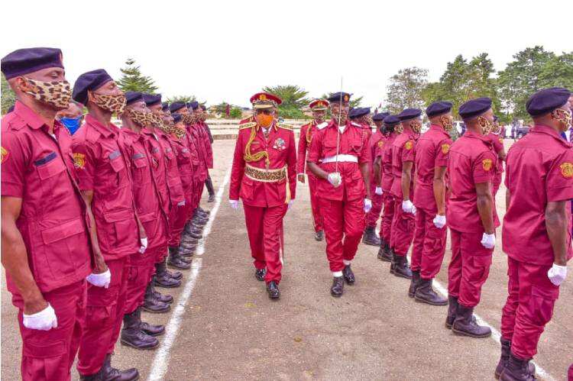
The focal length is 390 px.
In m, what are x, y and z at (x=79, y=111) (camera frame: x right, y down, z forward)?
(-2.68, -1.03, 5.00)

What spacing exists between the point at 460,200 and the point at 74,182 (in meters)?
3.47

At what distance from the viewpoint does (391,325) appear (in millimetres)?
4219

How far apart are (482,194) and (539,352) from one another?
1.61m

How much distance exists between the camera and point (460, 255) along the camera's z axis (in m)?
4.10

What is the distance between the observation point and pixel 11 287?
7.55ft

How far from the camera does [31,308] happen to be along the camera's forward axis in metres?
2.13

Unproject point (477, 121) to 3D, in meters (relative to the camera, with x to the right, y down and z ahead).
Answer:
(1.94, -0.71, 3.94)

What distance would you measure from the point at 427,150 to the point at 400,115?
161cm

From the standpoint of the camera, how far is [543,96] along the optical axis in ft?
10.4

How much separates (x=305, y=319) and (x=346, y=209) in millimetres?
1500

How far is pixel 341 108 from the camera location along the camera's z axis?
197 inches

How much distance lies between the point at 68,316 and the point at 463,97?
38415 mm

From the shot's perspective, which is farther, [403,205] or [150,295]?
[403,205]

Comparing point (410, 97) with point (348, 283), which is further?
point (410, 97)

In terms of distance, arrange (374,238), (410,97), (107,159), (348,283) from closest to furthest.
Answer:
1. (107,159)
2. (348,283)
3. (374,238)
4. (410,97)

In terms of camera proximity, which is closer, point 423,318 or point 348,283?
point 423,318

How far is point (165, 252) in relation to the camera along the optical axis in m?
5.24

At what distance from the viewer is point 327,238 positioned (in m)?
5.13

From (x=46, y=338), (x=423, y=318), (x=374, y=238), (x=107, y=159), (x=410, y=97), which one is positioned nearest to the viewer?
(x=46, y=338)

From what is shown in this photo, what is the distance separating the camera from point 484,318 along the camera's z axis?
4.39 metres

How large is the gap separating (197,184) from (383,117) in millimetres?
4212

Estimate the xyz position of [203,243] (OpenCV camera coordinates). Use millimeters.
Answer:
(-1491, 962, 6973)
